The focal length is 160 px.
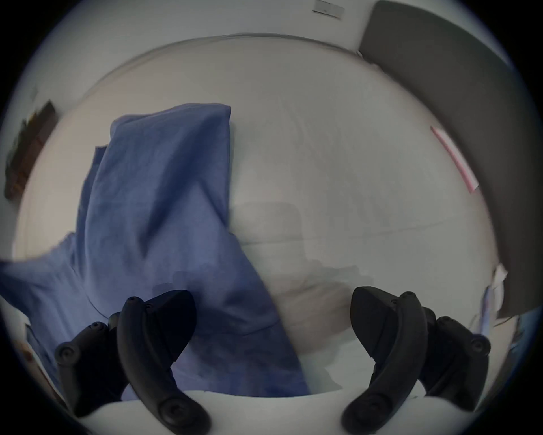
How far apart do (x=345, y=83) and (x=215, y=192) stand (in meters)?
0.20

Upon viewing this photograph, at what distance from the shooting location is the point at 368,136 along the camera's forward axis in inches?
4.12

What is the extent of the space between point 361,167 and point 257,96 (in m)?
0.10

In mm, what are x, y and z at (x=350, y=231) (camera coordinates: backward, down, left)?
(-78, 7, -42)

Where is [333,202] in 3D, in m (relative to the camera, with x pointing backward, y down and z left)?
(-0.084, -0.008, -0.034)

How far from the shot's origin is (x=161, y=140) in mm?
81

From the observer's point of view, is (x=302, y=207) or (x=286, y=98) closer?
(x=302, y=207)

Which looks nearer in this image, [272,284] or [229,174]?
[272,284]

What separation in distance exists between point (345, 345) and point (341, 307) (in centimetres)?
2.4

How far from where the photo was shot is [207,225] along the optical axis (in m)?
0.07

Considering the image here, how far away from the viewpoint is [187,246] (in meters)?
0.07

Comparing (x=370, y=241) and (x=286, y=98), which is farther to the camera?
(x=286, y=98)

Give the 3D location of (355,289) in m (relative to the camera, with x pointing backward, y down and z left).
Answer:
(-0.075, 0.039, -0.046)

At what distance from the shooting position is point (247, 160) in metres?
0.09

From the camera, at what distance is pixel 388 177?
0.09 m

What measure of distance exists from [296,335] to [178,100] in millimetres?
194

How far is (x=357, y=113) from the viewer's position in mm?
114

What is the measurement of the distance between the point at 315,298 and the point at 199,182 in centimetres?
9.1

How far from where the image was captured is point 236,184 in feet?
0.28

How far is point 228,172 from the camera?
0.306 ft

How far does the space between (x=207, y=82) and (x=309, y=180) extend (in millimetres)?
145
